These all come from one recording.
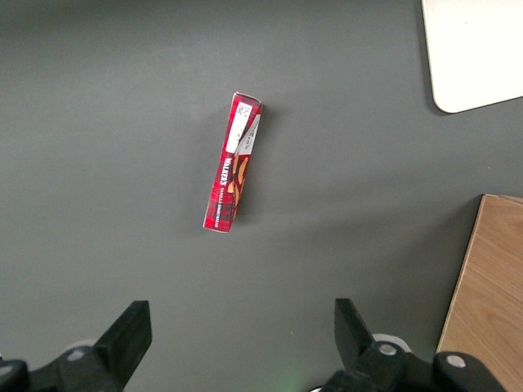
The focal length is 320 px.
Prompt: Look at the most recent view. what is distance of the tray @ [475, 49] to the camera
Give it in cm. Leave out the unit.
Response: 51.4

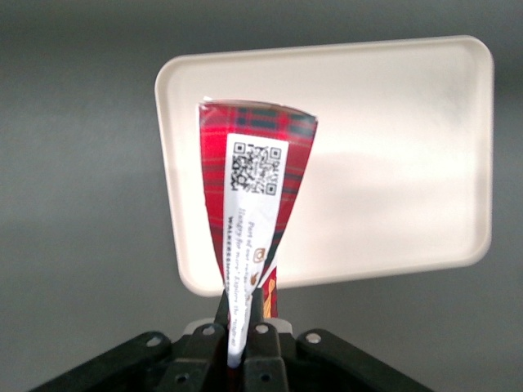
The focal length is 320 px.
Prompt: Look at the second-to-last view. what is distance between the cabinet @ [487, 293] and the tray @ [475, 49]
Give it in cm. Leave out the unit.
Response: 40.7

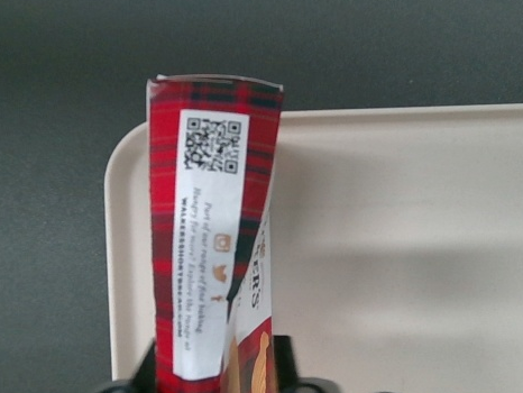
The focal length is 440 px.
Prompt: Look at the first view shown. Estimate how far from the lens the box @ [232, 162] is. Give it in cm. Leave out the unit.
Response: 48.3

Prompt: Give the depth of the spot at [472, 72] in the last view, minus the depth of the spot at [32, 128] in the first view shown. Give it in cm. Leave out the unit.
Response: -33.0

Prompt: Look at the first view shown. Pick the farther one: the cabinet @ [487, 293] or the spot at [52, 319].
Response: spot at [52, 319]

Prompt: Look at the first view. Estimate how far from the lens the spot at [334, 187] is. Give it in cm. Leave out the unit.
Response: 58.1

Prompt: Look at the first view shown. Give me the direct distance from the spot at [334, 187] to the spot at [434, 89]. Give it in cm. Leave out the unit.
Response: 23.3

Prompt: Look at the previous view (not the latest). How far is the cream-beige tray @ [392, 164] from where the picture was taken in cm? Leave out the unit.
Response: 37.2

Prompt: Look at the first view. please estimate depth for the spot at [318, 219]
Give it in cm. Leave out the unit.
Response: 59.7

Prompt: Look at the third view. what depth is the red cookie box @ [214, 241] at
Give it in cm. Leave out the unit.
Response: 10.8

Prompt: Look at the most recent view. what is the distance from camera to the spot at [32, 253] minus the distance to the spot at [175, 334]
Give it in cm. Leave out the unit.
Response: 11.1

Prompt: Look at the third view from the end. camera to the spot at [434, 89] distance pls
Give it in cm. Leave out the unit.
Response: 53.0

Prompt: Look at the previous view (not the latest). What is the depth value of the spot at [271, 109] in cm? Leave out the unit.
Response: 10.0

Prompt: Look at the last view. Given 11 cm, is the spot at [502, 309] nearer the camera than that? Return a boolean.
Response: False

